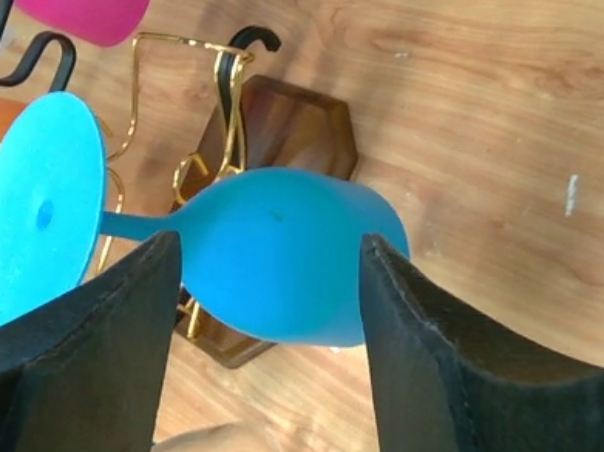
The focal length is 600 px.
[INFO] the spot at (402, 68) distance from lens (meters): 0.434
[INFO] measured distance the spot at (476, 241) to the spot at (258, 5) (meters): 0.275
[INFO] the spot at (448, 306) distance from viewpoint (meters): 0.099
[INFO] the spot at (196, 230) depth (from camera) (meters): 0.175
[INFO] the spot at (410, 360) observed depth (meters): 0.088
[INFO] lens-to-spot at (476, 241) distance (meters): 0.394
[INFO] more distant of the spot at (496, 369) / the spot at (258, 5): spot at (258, 5)
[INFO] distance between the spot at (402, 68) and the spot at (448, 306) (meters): 0.362
